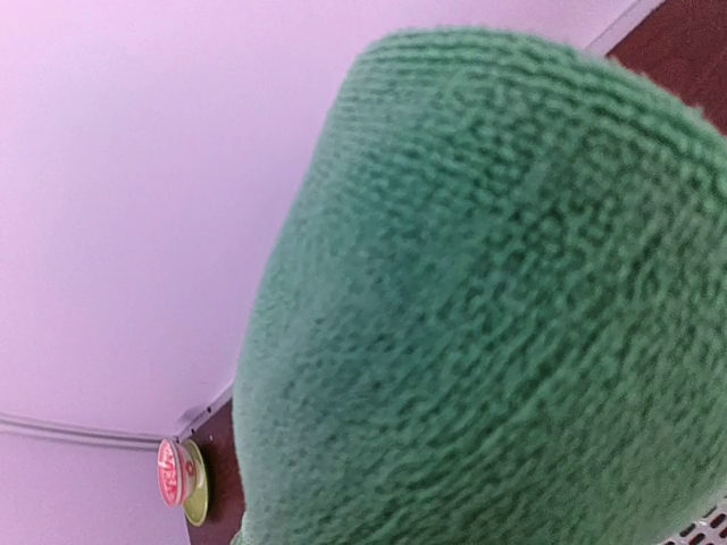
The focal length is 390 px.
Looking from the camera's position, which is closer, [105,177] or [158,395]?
[105,177]

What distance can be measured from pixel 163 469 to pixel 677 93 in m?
0.831

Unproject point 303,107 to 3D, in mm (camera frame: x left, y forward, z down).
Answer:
(46, 255, -116)

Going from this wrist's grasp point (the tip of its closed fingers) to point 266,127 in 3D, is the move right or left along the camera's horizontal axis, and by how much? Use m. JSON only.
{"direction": "left", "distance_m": 0.076}

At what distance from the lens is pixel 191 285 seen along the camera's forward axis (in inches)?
14.30

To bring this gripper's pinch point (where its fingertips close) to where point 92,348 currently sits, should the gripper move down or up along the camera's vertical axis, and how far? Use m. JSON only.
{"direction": "down", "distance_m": 0.045}

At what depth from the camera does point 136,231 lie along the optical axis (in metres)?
0.292

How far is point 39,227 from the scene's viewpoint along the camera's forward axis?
0.251m

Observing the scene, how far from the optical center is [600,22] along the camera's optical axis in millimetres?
237

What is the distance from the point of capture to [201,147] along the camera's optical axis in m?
0.254

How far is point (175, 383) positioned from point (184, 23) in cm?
48.9

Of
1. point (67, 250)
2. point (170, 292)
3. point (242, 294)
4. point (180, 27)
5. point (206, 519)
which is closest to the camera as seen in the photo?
point (180, 27)

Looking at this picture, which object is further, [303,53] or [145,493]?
[145,493]

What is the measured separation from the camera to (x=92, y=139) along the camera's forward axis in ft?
0.714

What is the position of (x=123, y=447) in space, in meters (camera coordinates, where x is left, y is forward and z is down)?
(0.513, 0.631, 0.371)

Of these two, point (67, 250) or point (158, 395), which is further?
point (158, 395)

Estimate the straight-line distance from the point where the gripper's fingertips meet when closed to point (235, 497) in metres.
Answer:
0.496

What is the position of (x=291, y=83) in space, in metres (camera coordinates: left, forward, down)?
(0.053, 0.238, -0.127)

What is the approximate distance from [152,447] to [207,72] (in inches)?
30.28

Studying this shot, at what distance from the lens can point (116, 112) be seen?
21.1cm

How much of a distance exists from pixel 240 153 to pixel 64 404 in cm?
58.6

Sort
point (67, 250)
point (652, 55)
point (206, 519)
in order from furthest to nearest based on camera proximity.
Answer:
point (206, 519), point (67, 250), point (652, 55)

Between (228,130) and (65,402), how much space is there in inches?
22.86

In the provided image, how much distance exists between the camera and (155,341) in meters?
0.418

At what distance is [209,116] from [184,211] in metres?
0.091

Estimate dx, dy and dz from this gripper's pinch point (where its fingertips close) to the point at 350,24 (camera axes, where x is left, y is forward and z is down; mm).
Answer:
(14, 122, -214)

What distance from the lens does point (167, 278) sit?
345 mm
